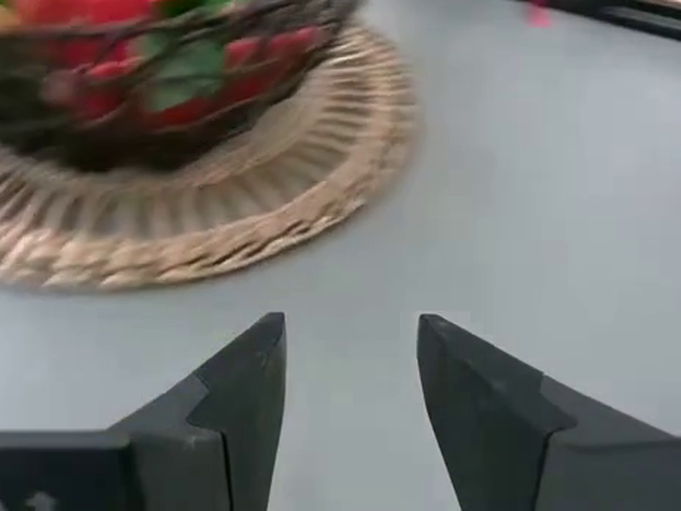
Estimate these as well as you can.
Input: Distance of the basket at x=102, y=84 from the gripper fingertips? (Unit: cm) Answer in JSON.
Output: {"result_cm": 15.6}
